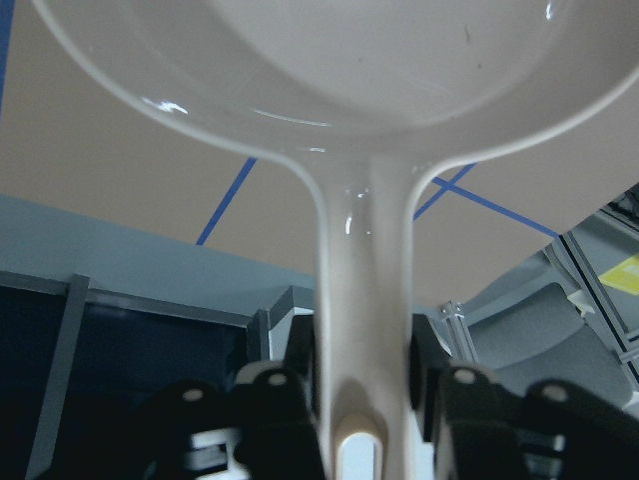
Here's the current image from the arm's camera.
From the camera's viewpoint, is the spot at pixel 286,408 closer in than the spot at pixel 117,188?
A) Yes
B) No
A)
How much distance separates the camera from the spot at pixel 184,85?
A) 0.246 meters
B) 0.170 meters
B)
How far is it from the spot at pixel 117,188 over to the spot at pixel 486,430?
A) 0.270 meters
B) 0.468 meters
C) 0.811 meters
B)
